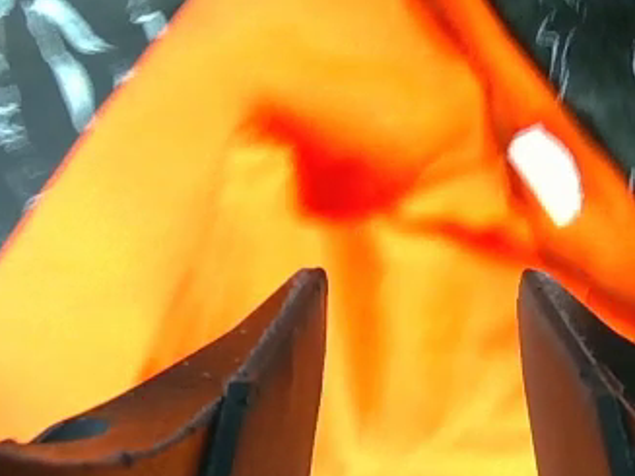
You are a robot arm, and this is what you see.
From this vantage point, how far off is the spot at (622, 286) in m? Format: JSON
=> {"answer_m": 0.213}
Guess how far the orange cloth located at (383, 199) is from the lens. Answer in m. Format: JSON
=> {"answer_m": 0.229}
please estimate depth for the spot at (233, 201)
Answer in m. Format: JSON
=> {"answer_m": 0.255}
